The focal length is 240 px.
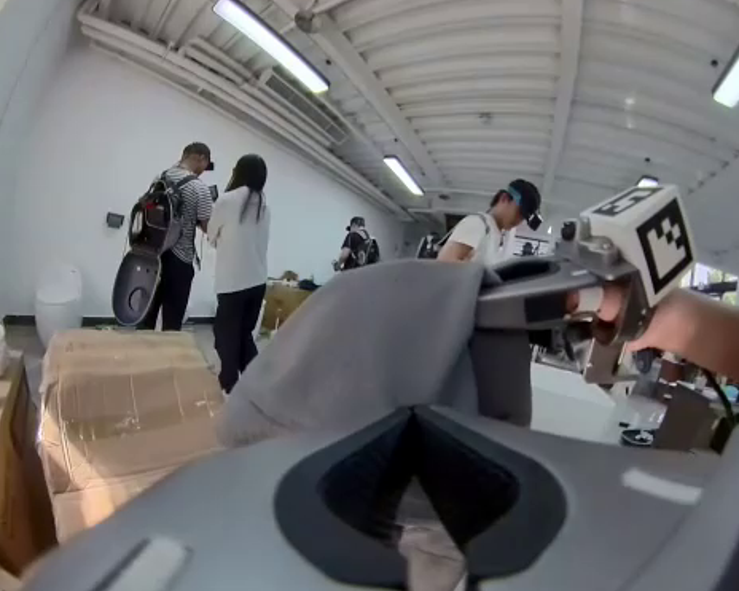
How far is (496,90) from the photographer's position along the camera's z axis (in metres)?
1.472

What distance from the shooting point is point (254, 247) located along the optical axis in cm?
129.6

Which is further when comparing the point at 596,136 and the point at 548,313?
the point at 596,136

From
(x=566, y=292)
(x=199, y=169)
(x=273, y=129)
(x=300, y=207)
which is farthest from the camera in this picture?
(x=300, y=207)

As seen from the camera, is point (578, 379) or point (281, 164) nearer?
point (578, 379)

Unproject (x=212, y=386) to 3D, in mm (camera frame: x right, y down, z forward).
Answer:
(-502, 284, 686)

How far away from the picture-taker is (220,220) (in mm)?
1208

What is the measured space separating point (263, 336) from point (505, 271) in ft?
9.303

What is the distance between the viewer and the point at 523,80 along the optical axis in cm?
125.5

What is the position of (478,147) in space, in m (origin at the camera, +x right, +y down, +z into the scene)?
(1.240, -1.768, 2.368)

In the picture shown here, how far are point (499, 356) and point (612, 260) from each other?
0.106 meters

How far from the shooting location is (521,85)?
4.283 ft

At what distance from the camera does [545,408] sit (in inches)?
46.99

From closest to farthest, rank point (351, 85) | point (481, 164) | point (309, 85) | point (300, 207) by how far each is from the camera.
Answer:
point (309, 85)
point (351, 85)
point (481, 164)
point (300, 207)

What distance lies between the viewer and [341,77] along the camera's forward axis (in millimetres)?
1825

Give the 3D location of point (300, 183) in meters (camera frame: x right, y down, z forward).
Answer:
(-0.967, -1.503, 3.085)

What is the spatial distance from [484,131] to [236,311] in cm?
278.6

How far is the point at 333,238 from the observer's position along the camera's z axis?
12.554ft

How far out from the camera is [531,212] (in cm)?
92.7

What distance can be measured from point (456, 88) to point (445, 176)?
1.735 m

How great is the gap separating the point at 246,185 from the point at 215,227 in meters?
0.281

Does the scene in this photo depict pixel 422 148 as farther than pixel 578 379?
Yes

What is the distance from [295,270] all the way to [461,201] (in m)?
2.865
